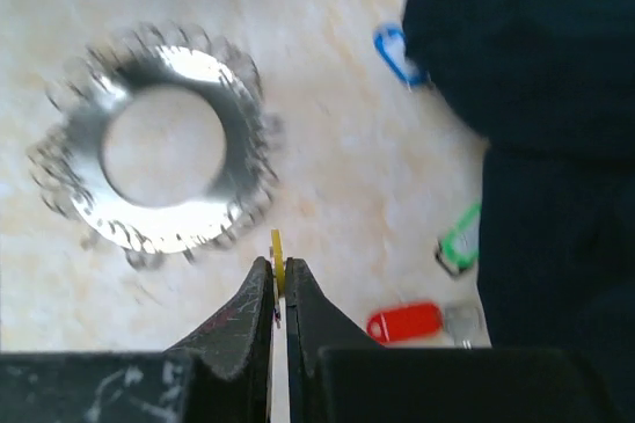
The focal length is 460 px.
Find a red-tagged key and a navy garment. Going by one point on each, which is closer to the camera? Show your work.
Red-tagged key: pixel (416, 320), depth ≈ 28.5 cm
Navy garment: pixel (547, 57), depth ≈ 21.5 cm
Compare the depths: 21.5 < 28.5
Answer: navy garment
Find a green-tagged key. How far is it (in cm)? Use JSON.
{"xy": [457, 250], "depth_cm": 29.1}
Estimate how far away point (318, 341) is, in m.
0.08
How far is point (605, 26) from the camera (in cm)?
20.8
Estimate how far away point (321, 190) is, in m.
0.30
